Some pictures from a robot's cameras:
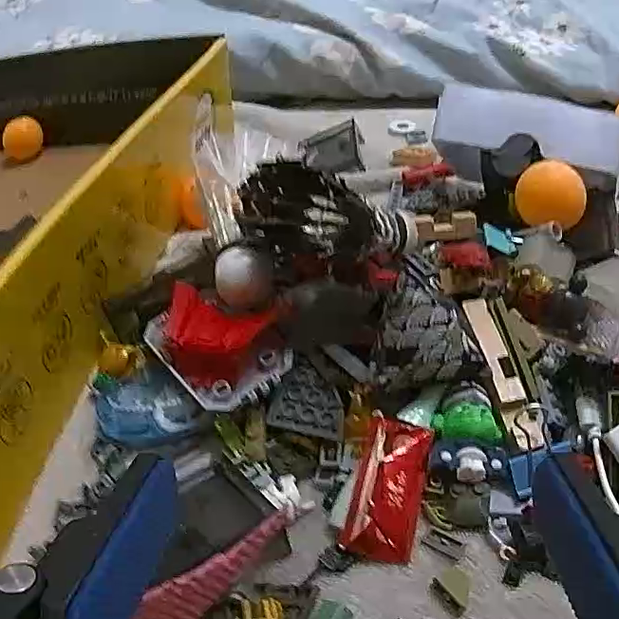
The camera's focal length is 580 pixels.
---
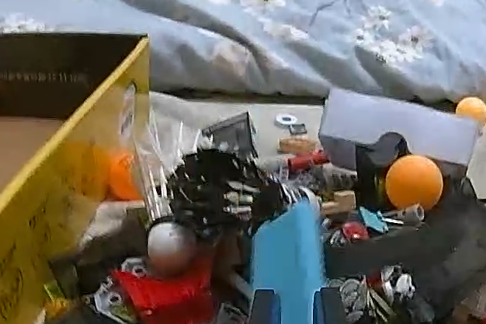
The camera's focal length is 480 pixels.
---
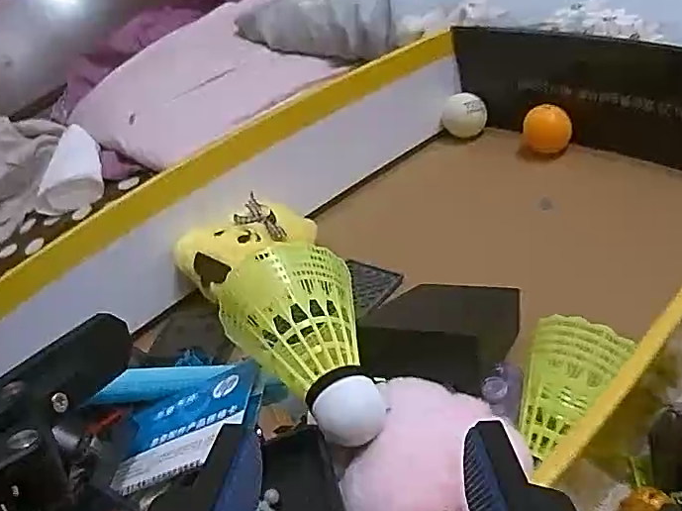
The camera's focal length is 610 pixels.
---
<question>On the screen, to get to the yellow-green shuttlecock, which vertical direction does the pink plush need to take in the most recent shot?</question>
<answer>Up</answer>
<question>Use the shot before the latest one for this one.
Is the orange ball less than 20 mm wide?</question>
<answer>No</answer>
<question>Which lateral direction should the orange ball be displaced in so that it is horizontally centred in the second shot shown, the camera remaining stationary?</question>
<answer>Left</answer>
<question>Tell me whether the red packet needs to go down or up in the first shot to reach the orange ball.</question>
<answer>Up</answer>
